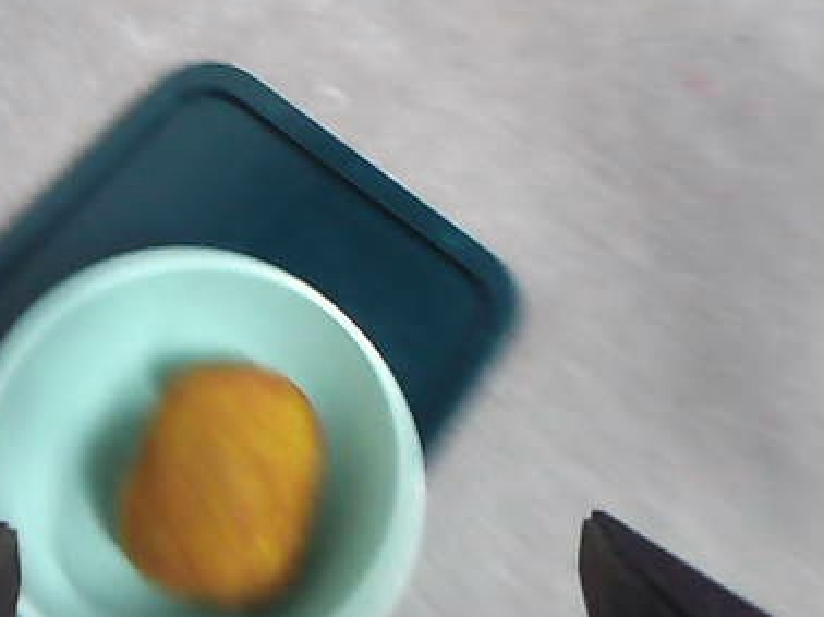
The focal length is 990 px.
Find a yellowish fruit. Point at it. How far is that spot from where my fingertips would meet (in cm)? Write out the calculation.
Where the fingertips would meet: at (312, 546), depth ≈ 12.3 cm
Yellowish fruit: at (221, 480), depth ≈ 28.8 cm
Ahead = object depth - fingertip depth = 28.8 - 12.3 = 16.5 cm
Right of the fingertips ≈ -2.5 cm
Down from the fingertips ≈ 2.1 cm
Distance = √(ahead² + right² + down²) = √(16.5² + (-2.5)² + 2.1²) = 16.8 cm
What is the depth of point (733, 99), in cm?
43.8
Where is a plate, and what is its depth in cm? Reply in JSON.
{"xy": [70, 485], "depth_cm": 31.7}
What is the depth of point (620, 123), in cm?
42.1
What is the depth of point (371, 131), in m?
0.40
